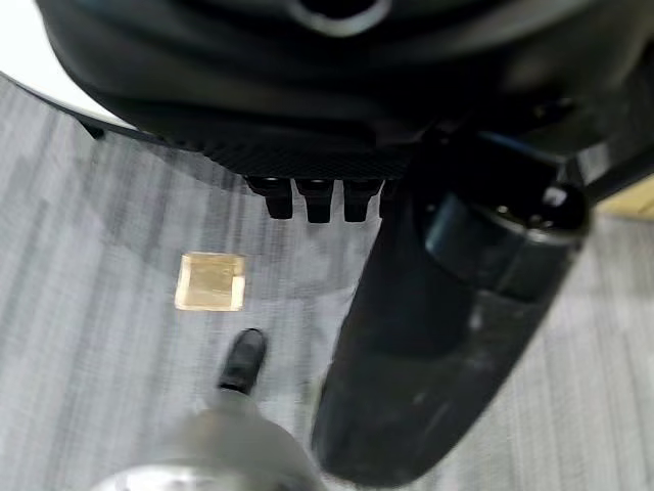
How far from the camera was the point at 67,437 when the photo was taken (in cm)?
52.7

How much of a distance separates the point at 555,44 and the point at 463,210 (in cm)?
2.6

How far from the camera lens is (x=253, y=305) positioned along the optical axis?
630 millimetres

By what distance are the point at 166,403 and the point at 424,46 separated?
0.683 m

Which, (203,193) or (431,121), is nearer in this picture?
(431,121)

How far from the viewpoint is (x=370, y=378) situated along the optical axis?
66mm

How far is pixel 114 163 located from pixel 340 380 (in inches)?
31.69

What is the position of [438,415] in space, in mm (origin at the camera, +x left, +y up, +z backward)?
(-20, -33, -64)

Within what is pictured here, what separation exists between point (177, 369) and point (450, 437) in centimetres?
63.2

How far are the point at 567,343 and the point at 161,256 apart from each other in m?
0.920

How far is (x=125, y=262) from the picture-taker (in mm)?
615

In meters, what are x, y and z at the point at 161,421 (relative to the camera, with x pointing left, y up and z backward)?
(0.323, -0.294, -0.554)

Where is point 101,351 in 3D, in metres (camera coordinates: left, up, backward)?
(0.443, -0.173, -0.569)

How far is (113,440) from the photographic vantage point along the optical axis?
0.536 m

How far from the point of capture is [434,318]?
0.175 feet

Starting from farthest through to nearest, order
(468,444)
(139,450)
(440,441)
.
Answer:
(468,444)
(139,450)
(440,441)

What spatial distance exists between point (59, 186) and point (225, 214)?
33.7cm

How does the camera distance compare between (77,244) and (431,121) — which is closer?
(431,121)

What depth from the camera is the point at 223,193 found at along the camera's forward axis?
68.4cm

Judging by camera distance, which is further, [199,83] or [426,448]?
[426,448]

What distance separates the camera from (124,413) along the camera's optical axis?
1.799ft

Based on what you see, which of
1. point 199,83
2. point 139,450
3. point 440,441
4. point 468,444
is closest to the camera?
point 199,83

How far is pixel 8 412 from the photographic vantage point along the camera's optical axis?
0.520m
